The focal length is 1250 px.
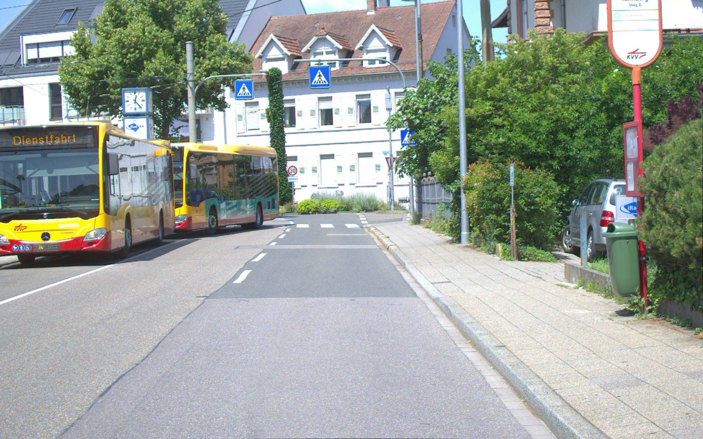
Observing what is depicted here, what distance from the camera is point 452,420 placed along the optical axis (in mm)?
8313

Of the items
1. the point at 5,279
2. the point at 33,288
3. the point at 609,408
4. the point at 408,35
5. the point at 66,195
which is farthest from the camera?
the point at 408,35

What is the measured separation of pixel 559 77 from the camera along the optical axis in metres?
27.5

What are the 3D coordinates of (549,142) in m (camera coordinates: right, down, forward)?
(4.38, -1.57, 27.46)

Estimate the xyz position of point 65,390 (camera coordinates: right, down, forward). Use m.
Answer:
(-2.15, 1.32, 9.50)

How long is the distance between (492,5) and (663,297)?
17934mm

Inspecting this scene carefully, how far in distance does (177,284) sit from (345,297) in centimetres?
376

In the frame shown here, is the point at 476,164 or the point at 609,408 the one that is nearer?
the point at 609,408

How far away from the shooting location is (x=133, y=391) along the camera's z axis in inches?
372

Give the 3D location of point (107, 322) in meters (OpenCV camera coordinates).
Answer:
(-2.79, 1.23, 14.49)

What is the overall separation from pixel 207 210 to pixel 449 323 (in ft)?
86.0

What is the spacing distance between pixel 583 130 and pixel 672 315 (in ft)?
53.6

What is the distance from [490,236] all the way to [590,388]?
18.8 m

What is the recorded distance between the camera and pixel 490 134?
28.1m

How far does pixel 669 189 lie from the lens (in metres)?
11.2

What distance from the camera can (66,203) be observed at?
2588 centimetres

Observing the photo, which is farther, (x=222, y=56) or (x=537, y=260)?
(x=222, y=56)

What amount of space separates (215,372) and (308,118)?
69.5 meters

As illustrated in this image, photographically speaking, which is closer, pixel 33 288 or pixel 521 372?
pixel 521 372

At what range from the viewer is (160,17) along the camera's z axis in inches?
2262

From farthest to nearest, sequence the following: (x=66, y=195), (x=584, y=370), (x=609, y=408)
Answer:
(x=66, y=195), (x=584, y=370), (x=609, y=408)

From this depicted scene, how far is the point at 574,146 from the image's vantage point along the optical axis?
2739 centimetres

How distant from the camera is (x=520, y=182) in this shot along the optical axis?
23576mm
